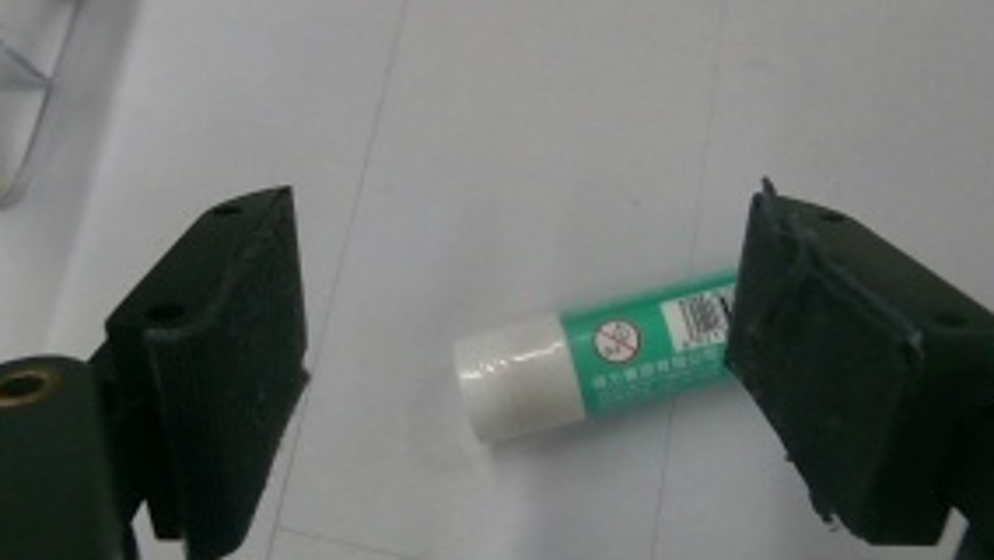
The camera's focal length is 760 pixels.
Hey, quick question: would the white cap @ (512, 362) be too wide for the gripper if the fingers open to 5 centimetres? Reply YES or NO.
=> NO
Going from the white cap @ (512, 362) to the glue stick @ (558, 369), what are the camera-frame left/right, up/down and forward/back distances?
=> 1.0 centimetres to the right, then 0.1 centimetres down, then 0.2 centimetres back
